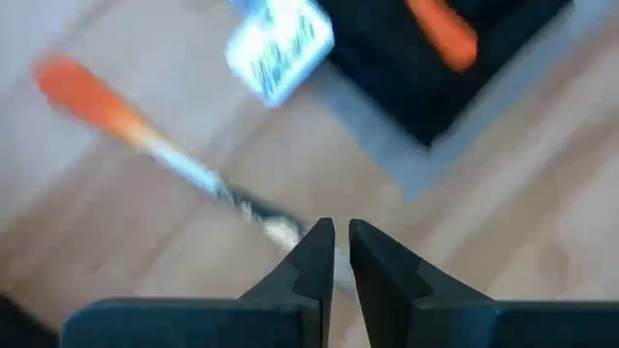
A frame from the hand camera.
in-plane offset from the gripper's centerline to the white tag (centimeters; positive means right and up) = [-2.6, 6.4]
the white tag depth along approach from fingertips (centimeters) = 7.1
